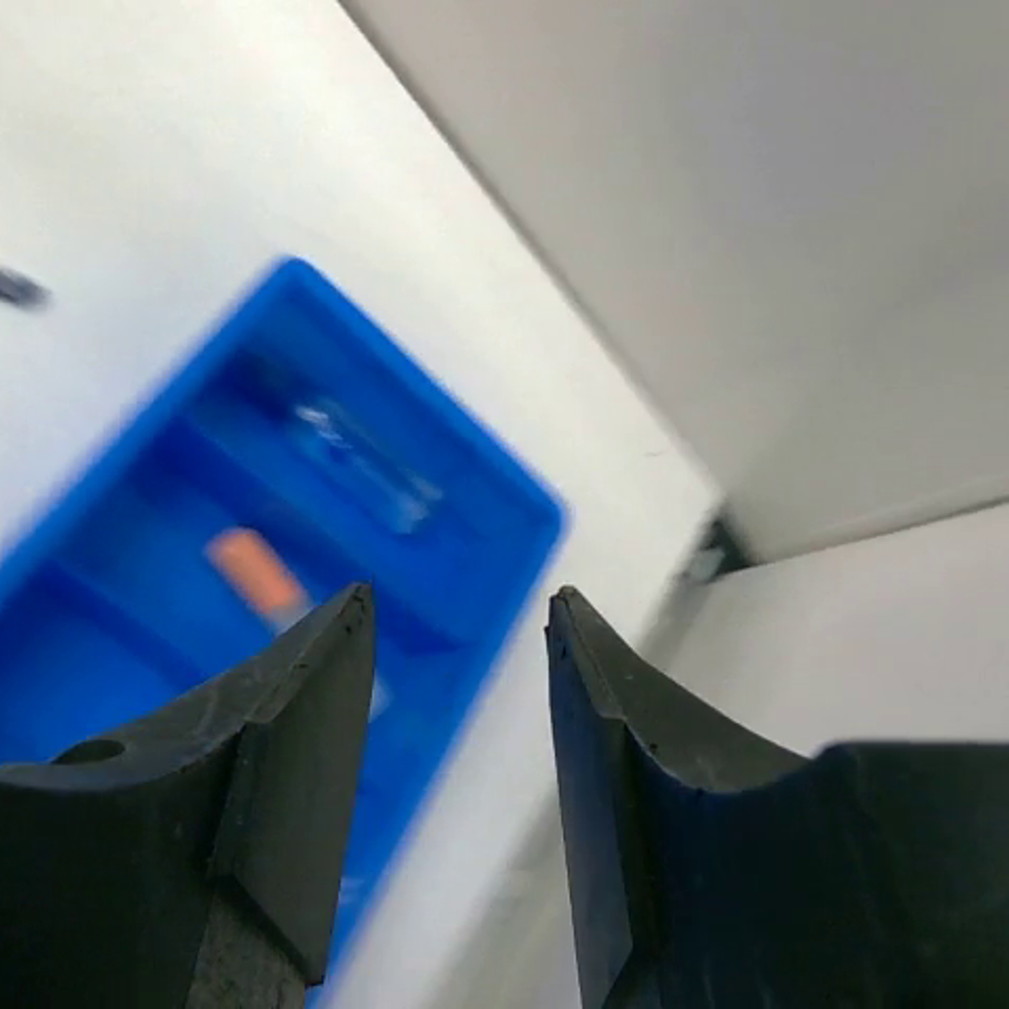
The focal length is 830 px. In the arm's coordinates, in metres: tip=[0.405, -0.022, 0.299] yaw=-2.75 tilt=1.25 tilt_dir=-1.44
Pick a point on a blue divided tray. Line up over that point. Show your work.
Blue divided tray: at (32, 673)
Going straight down, the gripper lands at: (88, 683)
Offset right in the image ~ -0.024 m
Offset up in the image ~ 0.003 m
Image right, in the arm's axes = (cos(yaw), sin(yaw)) = (cos(-2.75), sin(-2.75)) = (-0.924, -0.382)
Image up, in the arm's axes = (-sin(yaw), cos(yaw)) = (0.382, -0.924)
Move = offset right * image right + offset up * image up = -0.024 * (-0.924, -0.382) + 0.003 * (0.382, -0.924) = (0.023, 0.006) m
Goal = tip + move = (0.405, -0.022) + (0.023, 0.006) = (0.428, -0.016) m
Length of the move = sqrt(0.023**2 + 0.006**2) = 0.024 m
Lined up already (within 0.02 m)? 0.024 >= 0.02, so no
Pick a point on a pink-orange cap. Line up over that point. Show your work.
Pink-orange cap: at (251, 572)
Going straight down, the gripper lands at: (88, 683)
Offset right in the image ~ 0.062 m
Offset up in the image ~ 0.055 m
Image right, in the arm's axes = (cos(yaw), sin(yaw)) = (cos(-2.75), sin(-2.75)) = (-0.924, -0.382)
Image up, in the arm's axes = (-sin(yaw), cos(yaw)) = (0.382, -0.924)
Move = offset right * image right + offset up * image up = 0.062 * (-0.924, -0.382) + 0.055 * (0.382, -0.924) = (-0.036, -0.075) m
Goal = tip + move = (0.405, -0.022) + (-0.036, -0.075) = (0.369, -0.097) m
Length of the move = sqrt((-0.036)**2 + (-0.075)**2) = 0.083 m
Lined up already (within 0.02 m)? 0.083 >= 0.02, so no
